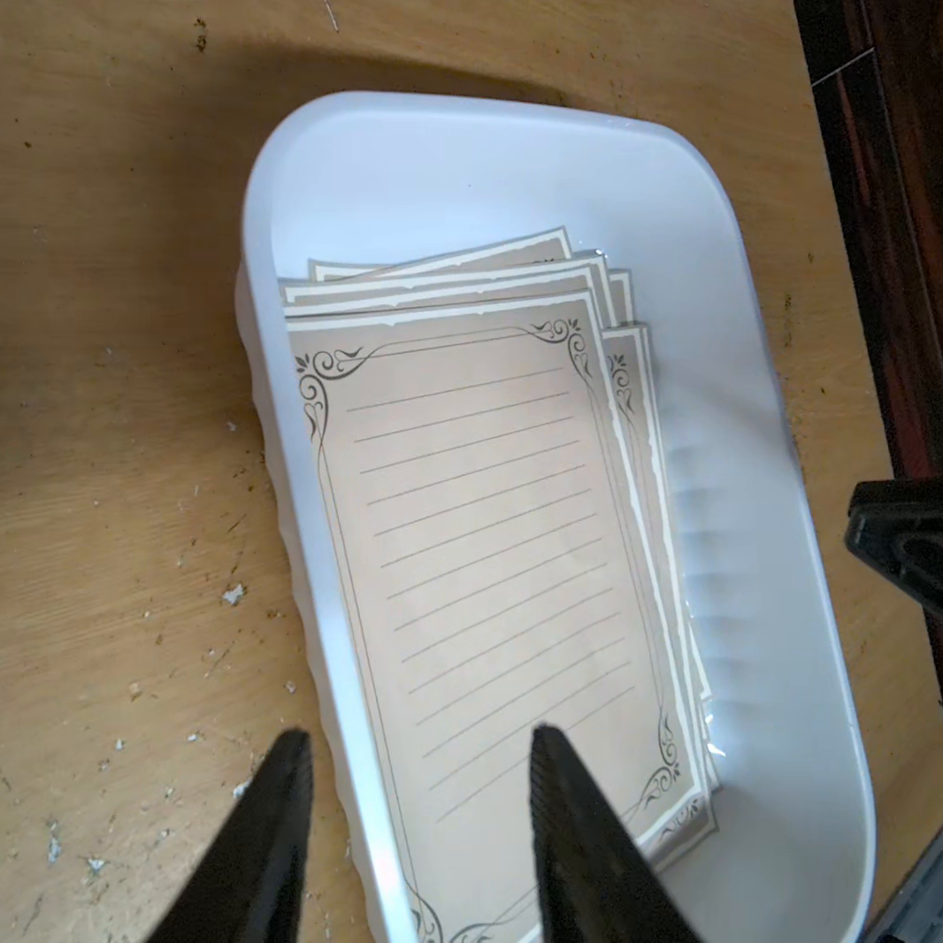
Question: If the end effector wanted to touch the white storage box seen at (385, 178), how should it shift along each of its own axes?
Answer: Left 8 millimetres, up 64 millimetres and forward 162 millimetres

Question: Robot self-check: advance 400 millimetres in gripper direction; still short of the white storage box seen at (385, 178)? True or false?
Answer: False

